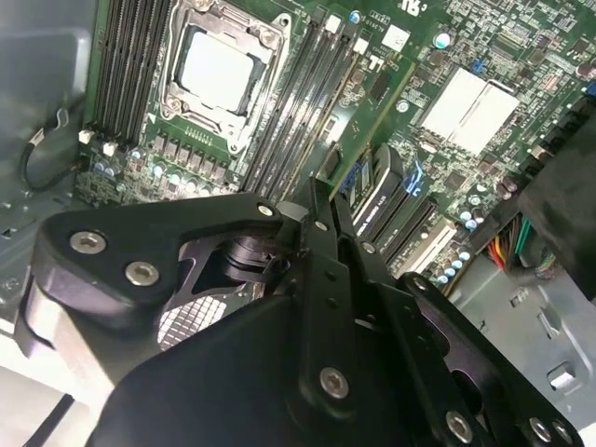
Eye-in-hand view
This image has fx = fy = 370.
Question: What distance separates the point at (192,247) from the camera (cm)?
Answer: Around 9.2 cm.

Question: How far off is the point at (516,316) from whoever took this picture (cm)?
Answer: 22.9 cm or so.

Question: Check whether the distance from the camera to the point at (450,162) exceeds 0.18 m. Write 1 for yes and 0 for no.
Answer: 1

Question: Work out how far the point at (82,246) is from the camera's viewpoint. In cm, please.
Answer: It's 7.2 cm away.

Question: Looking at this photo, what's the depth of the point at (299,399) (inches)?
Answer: About 2.4 in.

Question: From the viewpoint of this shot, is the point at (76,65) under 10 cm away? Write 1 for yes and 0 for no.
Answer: 0

